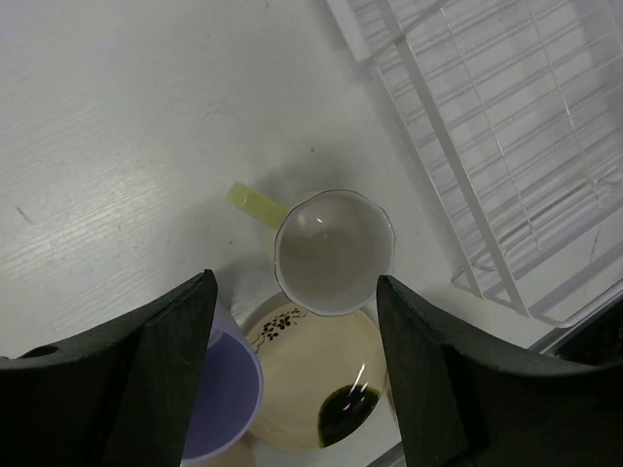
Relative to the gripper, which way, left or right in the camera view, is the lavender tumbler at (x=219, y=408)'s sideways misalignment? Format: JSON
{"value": "left"}
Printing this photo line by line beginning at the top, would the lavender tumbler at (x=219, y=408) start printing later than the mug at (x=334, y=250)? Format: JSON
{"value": "yes"}
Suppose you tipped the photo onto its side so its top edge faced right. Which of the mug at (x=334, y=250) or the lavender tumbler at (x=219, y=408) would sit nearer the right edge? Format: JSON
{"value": "the mug"}
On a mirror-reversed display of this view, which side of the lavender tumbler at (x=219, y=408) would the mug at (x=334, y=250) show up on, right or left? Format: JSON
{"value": "left"}
